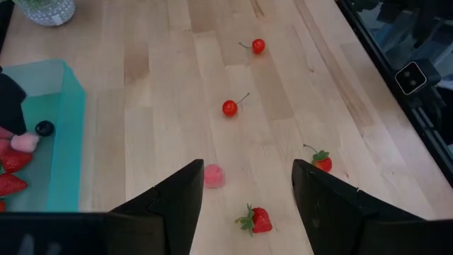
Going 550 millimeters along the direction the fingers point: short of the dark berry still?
no

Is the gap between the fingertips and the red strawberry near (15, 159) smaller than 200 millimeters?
no

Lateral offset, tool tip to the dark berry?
Maybe 303 millimeters left.

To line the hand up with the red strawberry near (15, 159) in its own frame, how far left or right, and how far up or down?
You'd move 324 millimeters left and 98 millimeters down.

